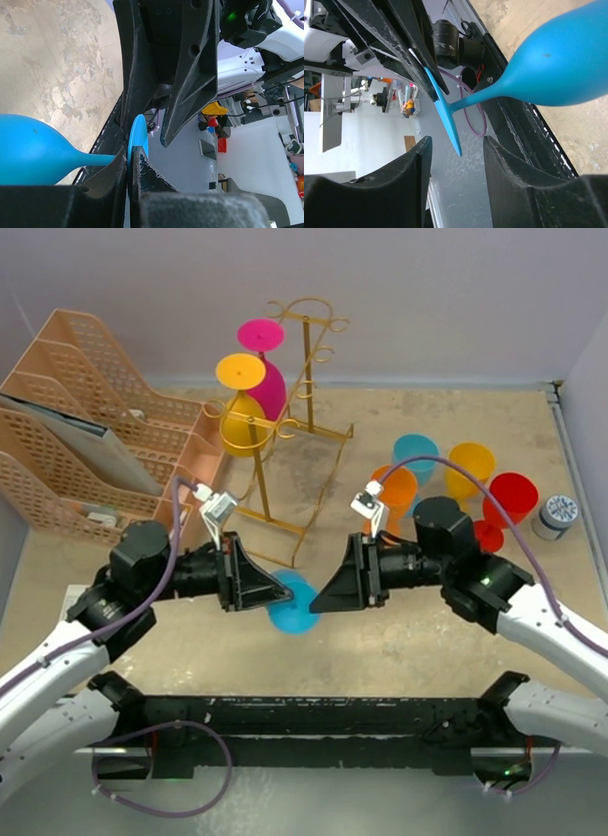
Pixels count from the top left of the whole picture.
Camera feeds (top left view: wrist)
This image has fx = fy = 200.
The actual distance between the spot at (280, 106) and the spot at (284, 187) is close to 201.9 centimetres.
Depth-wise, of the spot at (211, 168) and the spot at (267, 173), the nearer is the spot at (211, 168).
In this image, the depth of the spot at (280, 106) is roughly 78.3 centimetres.
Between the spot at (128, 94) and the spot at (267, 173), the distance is 285.6 centimetres.
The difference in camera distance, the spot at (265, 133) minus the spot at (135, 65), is 278.6 centimetres.
